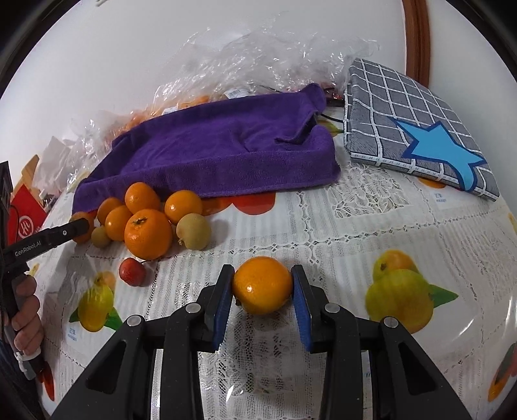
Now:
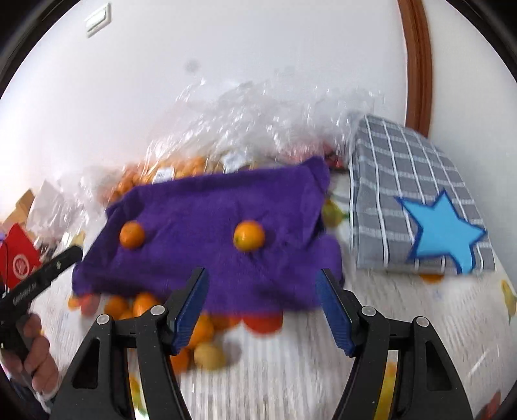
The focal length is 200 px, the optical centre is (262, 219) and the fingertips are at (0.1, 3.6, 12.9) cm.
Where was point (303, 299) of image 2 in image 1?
[298, 181]
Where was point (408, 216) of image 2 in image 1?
[402, 131]
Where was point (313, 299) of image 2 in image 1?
[307, 182]
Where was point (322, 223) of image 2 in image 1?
[315, 121]
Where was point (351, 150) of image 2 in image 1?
[345, 81]
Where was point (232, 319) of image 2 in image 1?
[223, 204]
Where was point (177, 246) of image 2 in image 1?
[179, 155]
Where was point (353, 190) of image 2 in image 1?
[347, 107]
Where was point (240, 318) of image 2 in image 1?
[231, 201]
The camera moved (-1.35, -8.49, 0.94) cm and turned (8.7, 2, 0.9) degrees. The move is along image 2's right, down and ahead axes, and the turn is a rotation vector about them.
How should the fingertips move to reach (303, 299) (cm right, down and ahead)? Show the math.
Same point in image 1: (298, 181)
Lens distortion: too large to triangulate
Depth ≈ 15.7 cm
Right of the camera ≈ 3.5 cm
Down from the camera ≈ 6.8 cm
From the fingertips = (right, down, depth) - fingertips = (3.5, 6.8, 15.7) - (0.1, 3.6, 12.9) = (3.4, 3.2, 2.8) cm
Between the fingers? no
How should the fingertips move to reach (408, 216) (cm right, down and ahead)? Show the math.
Same point in image 1: (402, 131)
Lens distortion: too large to triangulate
Depth ≈ 21.0 cm
Right of the camera ≈ 19.2 cm
Down from the camera ≈ -0.4 cm
From the fingertips = (right, down, depth) - fingertips = (19.2, -0.4, 21.0) - (0.1, 3.6, 12.9) = (19.1, -4.0, 8.1) cm
Between the fingers? no
